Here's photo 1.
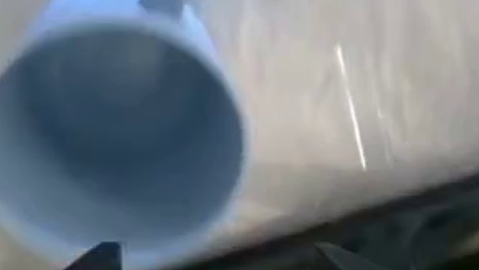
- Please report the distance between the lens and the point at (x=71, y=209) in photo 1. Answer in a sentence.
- It's roughly 0.197 metres from the lens.
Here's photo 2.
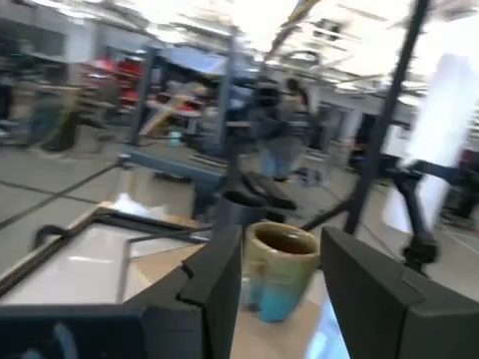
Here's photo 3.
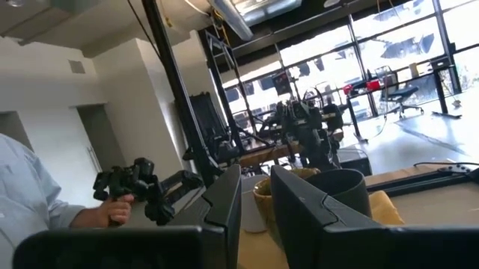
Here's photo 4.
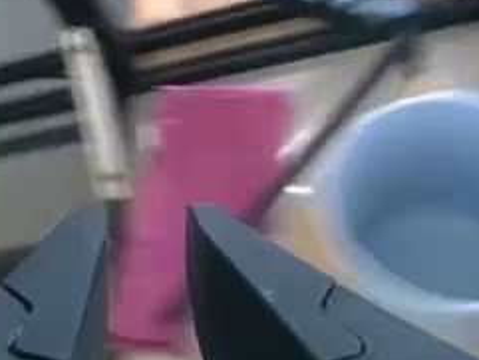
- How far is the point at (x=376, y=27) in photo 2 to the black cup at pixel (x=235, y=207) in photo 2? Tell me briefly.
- ~4.592 metres
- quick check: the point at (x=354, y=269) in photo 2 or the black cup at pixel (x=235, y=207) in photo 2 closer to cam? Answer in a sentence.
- Pretty sure it's the point at (x=354, y=269) in photo 2.
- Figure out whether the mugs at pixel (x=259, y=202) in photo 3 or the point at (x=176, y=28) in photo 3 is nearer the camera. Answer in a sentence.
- The mugs at pixel (x=259, y=202) in photo 3 is the nearer one.
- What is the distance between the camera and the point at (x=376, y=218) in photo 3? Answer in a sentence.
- I'd say 0.588 metres.
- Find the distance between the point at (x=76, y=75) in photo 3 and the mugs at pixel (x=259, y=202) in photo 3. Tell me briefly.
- approx 5.293 metres
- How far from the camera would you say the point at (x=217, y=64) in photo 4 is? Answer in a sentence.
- I'd say 0.603 metres.
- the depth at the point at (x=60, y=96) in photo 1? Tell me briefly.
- 0.234 metres.
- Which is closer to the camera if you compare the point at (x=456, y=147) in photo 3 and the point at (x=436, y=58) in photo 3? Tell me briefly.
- Should be the point at (x=456, y=147) in photo 3.
